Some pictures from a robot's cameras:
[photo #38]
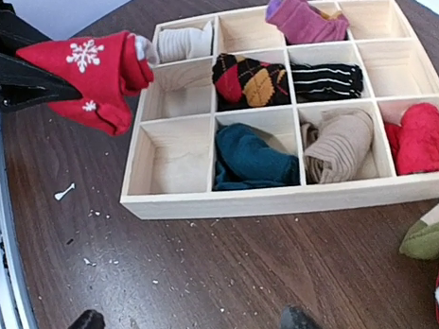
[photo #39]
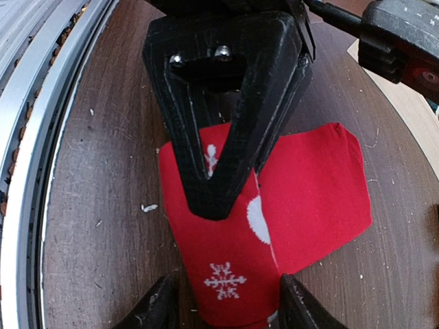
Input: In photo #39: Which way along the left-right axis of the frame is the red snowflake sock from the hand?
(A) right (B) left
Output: A
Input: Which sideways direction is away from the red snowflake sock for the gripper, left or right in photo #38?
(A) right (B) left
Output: A
